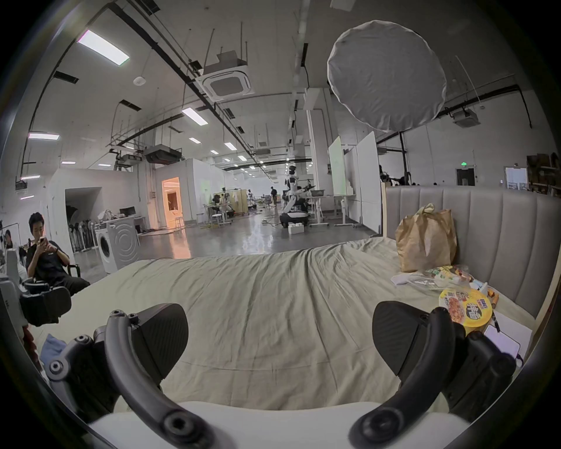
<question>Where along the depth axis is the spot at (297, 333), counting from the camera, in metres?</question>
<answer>Somewhere near 0.37 meters.</answer>
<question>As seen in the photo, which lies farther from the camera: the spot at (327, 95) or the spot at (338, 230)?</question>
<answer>It's the spot at (327, 95).</answer>
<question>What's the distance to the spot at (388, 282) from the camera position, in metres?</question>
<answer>It's 0.51 meters away.</answer>
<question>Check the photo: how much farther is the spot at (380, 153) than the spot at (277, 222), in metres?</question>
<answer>Roughly 2.34 meters.</answer>
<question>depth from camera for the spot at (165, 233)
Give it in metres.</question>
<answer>The camera is 5.22 meters from the spot at (165, 233).</answer>
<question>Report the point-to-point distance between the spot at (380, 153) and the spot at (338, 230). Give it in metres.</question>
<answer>Looks like 6.83 meters.</answer>
